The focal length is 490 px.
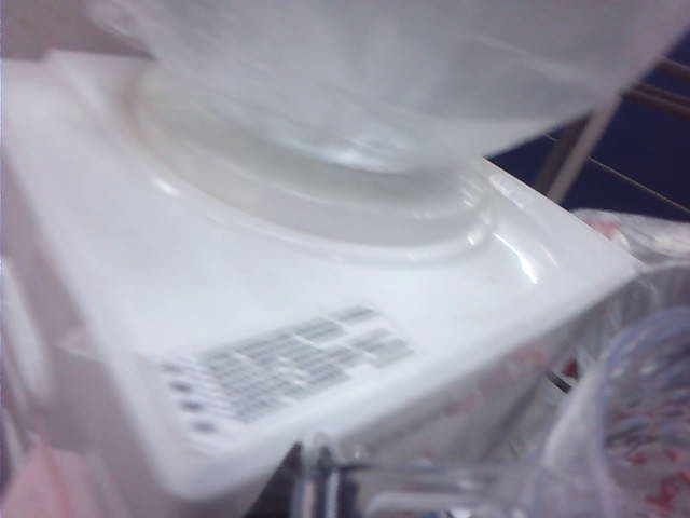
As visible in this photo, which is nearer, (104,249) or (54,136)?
(104,249)

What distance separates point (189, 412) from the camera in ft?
0.393

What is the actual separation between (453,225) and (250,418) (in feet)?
0.499

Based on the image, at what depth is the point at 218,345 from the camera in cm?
14.0

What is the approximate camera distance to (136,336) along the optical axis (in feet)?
0.439

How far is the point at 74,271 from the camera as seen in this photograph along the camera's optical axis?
5.90 inches

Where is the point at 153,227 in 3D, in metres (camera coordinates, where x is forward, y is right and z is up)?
(0.177, -0.072, 0.012)

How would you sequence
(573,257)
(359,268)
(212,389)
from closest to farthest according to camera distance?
(212,389)
(359,268)
(573,257)

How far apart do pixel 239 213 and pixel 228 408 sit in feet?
0.319

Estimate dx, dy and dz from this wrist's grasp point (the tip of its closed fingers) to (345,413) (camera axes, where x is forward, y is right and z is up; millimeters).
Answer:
(47, 7, -7)

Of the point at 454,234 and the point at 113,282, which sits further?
the point at 454,234

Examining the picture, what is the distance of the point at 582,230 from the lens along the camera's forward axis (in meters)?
0.309

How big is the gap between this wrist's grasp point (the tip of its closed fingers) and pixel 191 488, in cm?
3.6

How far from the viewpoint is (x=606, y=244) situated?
30.3 centimetres

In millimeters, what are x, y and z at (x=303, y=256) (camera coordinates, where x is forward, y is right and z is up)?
(191, -20, 2)

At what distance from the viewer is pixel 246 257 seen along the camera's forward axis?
0.179 m

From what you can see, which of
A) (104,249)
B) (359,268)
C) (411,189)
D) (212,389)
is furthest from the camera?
(411,189)

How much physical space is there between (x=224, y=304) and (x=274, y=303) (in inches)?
0.65

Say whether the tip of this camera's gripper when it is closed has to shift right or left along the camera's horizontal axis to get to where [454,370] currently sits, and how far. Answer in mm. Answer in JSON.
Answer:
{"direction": "right", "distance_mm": 45}

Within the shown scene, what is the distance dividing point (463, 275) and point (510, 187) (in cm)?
14.0

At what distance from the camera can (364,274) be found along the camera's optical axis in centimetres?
19.4

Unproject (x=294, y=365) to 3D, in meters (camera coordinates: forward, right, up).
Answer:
(0.144, -0.017, -0.031)

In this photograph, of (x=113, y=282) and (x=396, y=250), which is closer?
(x=113, y=282)

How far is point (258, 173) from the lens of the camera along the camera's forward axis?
0.202 m

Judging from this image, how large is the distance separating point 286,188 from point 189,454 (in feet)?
0.378
